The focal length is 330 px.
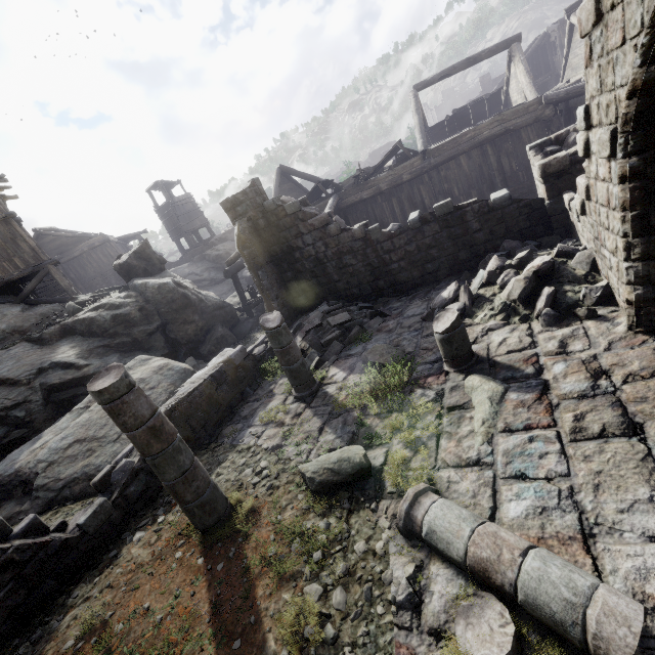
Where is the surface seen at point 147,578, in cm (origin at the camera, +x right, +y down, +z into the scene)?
(-278, 389, 507)

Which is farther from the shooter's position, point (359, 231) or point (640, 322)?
point (359, 231)

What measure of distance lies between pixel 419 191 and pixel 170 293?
12.8 meters

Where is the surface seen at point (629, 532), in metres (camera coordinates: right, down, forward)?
(2.97, 2.01, 3.21)

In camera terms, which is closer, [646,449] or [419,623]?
[419,623]

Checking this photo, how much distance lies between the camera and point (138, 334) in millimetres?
14844

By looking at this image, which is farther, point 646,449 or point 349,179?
point 349,179

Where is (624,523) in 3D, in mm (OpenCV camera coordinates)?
(2986, 1968, 3289)

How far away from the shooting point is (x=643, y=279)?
4836mm

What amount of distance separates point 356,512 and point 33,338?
635 inches

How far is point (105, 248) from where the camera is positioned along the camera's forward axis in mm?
32844

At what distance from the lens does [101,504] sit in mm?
6270

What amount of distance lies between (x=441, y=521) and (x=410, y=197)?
1508 cm

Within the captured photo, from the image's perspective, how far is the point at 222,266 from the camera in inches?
1320

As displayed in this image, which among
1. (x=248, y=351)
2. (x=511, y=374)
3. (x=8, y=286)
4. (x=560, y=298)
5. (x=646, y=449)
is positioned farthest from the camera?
(x=8, y=286)

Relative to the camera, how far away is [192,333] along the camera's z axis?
53.8 feet

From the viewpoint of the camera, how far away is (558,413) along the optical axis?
185 inches

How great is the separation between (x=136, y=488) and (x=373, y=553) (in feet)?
17.6

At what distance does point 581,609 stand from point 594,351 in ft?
13.4

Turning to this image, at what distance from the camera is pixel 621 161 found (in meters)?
4.31

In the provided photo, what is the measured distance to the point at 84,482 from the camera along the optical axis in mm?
8109

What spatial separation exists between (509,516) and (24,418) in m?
14.7

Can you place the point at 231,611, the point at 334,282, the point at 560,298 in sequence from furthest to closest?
the point at 334,282 > the point at 560,298 > the point at 231,611
